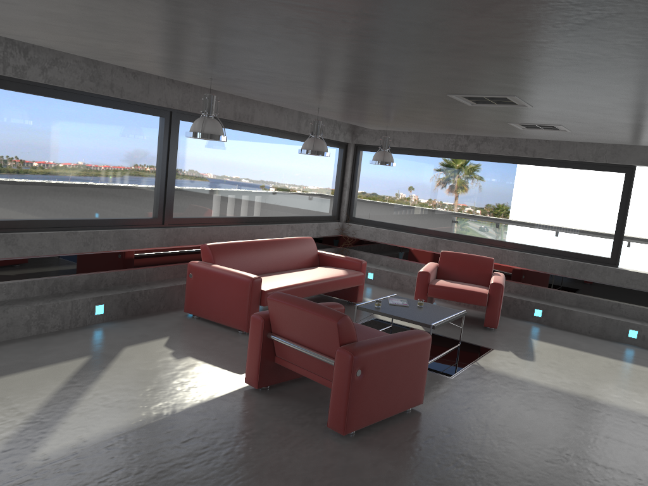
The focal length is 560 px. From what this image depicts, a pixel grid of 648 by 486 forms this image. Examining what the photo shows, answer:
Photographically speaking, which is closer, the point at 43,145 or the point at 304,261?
the point at 43,145

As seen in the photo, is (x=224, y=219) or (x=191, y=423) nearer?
(x=191, y=423)

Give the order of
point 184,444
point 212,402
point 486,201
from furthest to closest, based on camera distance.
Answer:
point 486,201, point 212,402, point 184,444

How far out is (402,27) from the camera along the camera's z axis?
273cm

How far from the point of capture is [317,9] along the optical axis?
2.58 metres

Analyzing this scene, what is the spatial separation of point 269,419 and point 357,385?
76cm

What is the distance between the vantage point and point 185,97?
7019mm

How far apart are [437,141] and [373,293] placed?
9.22 feet

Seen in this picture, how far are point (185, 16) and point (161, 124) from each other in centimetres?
420

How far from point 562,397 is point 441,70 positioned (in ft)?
11.5

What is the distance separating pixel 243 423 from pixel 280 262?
12.2 ft

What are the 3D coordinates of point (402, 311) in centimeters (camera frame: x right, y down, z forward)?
(90, 78, 639)

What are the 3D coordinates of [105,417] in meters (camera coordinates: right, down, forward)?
(-1.56, 1.25, 4.01)

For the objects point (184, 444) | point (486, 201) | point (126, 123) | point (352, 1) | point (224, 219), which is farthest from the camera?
point (486, 201)

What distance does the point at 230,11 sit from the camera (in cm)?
278

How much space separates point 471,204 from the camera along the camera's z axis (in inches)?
373

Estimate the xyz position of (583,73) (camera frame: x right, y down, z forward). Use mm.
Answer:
(1524, -997, 3292)

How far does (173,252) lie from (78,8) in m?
4.47

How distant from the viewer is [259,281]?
6.24 m

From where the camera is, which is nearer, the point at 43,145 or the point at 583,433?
the point at 583,433

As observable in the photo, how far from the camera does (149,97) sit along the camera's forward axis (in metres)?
6.57

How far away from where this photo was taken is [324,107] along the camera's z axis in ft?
21.8

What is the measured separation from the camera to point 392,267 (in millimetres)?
10133
